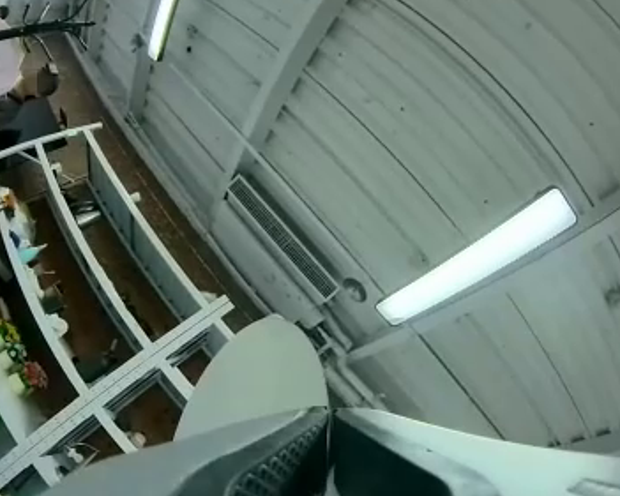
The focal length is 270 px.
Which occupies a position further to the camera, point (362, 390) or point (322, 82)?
point (362, 390)

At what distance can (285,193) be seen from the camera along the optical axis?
2.23 metres

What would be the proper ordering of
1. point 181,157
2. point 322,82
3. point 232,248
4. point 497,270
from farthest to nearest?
point 181,157 > point 232,248 > point 322,82 > point 497,270

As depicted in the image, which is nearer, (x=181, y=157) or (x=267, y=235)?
(x=267, y=235)

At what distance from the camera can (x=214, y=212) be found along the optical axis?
2479mm

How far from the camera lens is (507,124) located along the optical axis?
3.824 feet

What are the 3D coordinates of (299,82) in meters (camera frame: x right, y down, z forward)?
(-0.084, -1.193, 1.782)

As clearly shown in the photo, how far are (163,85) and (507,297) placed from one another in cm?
390.3

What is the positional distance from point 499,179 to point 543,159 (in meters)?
0.27

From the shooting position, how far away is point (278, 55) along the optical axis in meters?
1.57

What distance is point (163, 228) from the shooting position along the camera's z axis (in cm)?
244.0

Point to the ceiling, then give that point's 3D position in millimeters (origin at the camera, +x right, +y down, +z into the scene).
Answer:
[463,46], at (798, -1110, 1145)

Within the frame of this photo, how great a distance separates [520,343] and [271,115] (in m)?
2.44

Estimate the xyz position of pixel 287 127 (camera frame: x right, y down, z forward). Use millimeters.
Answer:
(-180, -926, 1990)

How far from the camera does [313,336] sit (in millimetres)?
2282

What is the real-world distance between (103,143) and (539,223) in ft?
12.95

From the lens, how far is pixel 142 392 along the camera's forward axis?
155.9 cm

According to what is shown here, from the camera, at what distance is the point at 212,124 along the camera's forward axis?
2467 mm
